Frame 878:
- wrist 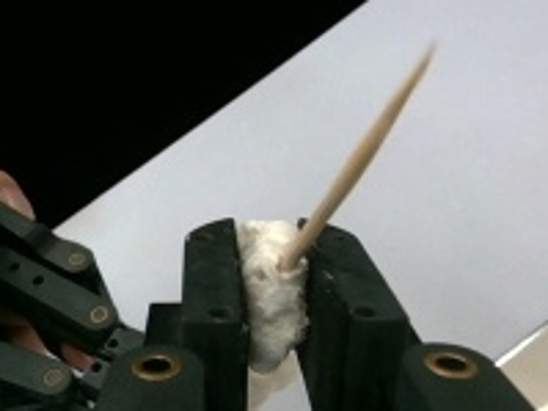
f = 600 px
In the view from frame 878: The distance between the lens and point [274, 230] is 11.8 centimetres.
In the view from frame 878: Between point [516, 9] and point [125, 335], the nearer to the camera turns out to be point [125, 335].
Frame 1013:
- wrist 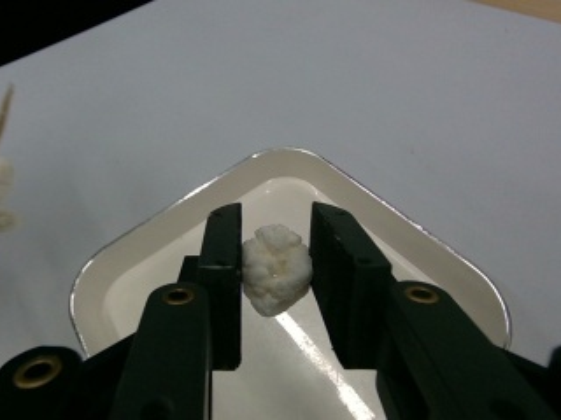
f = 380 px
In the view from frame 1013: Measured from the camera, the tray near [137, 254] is 19.8 centimetres away.
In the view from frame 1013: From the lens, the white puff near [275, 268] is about 8.4 centimetres away.
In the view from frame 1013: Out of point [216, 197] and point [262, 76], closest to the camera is point [216, 197].
